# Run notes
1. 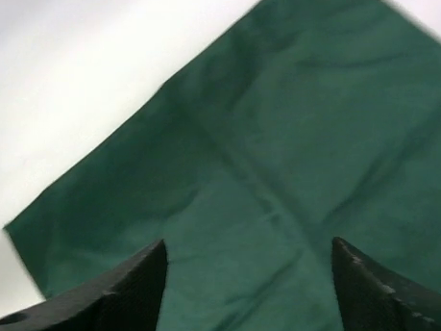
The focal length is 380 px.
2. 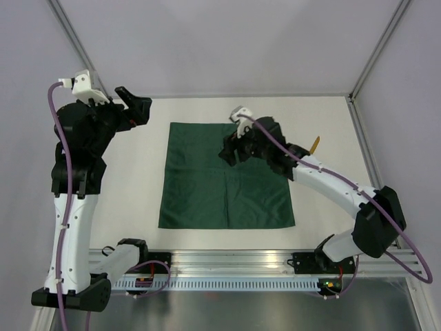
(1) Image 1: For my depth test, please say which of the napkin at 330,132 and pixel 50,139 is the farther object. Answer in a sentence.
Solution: I'd go with pixel 50,139.
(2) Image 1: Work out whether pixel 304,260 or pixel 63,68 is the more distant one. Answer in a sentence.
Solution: Pixel 63,68 is further.
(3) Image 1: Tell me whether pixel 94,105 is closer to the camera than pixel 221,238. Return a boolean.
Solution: False
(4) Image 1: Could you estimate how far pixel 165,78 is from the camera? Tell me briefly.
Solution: Estimated at 43.2 centimetres.
